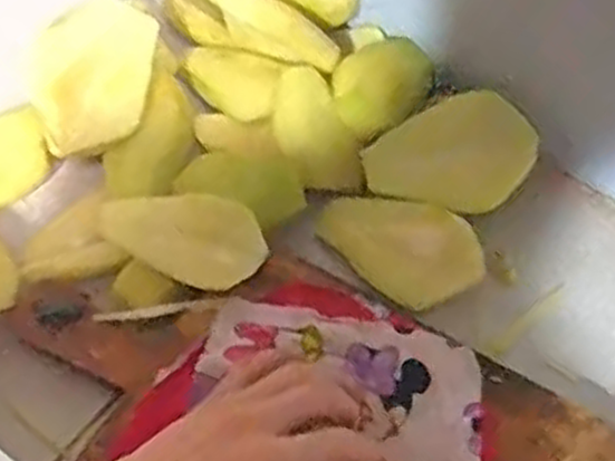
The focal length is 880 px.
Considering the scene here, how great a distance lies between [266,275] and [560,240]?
20.7cm

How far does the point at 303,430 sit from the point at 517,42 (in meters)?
0.326

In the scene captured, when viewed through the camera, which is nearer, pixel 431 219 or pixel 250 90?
pixel 431 219

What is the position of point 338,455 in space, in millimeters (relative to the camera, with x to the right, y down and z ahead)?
(16, 117, 450)

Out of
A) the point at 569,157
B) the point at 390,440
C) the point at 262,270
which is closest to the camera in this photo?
the point at 390,440

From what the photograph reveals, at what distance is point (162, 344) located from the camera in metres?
0.548

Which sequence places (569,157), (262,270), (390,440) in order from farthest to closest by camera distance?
(569,157), (262,270), (390,440)

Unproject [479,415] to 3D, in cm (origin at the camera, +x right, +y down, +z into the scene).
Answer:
(10.1, 10.9, 50.9)

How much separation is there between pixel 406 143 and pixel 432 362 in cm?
15.6

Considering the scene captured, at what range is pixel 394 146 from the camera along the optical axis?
1.955 ft

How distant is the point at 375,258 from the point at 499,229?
0.299 ft

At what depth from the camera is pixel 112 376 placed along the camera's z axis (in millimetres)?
540

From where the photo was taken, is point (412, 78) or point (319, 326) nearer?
point (319, 326)

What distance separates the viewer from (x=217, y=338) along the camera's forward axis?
541 millimetres

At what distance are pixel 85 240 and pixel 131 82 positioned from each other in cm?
11.1

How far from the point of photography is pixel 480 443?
500mm

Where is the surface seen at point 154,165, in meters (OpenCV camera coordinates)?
(-0.107, -0.045, 0.625)

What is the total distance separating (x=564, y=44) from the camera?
59.9 cm

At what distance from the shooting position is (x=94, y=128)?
22.78 inches

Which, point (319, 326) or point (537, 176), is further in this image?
point (537, 176)

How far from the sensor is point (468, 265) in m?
0.572

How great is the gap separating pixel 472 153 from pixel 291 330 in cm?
17.0

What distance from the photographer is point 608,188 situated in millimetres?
610
